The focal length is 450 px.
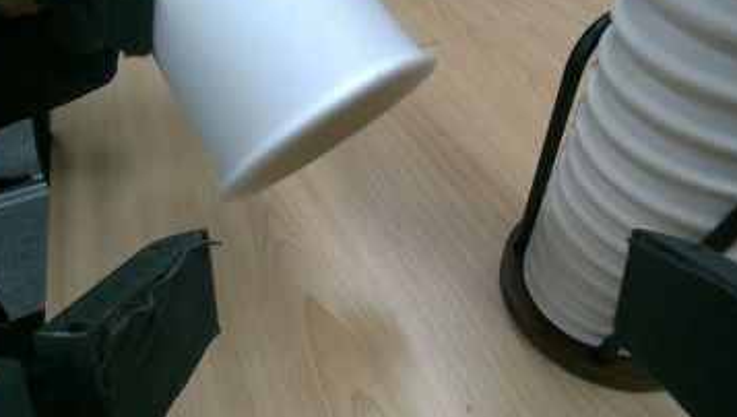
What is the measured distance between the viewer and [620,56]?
131 millimetres

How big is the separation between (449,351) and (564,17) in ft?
1.205

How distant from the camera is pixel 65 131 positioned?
0.341 meters

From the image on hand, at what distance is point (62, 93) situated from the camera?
276mm

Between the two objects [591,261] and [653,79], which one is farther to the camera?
[591,261]

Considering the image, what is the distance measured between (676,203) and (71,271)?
287 millimetres

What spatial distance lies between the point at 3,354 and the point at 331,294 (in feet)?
0.862

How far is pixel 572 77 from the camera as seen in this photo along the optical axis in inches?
6.40

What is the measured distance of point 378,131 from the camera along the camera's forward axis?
32.4 cm

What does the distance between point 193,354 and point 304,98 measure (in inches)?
2.66

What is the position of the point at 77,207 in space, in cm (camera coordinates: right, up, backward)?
(-18.4, 0.0, -28.5)

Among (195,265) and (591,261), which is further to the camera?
(591,261)

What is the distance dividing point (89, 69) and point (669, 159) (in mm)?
282

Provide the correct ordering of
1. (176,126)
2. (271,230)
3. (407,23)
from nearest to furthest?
(271,230)
(176,126)
(407,23)

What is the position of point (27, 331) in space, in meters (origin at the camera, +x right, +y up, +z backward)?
(-0.264, -0.096, -0.348)

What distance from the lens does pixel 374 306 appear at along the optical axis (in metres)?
0.227

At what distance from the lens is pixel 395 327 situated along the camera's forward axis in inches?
8.63

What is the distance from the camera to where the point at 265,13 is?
119 mm

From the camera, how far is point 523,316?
209 mm

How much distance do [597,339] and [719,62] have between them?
12.3 cm

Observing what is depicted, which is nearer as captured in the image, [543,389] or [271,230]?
[543,389]

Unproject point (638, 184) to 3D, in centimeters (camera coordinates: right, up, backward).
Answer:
(8.3, 0.7, -13.6)

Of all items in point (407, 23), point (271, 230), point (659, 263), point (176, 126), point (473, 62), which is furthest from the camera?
point (407, 23)
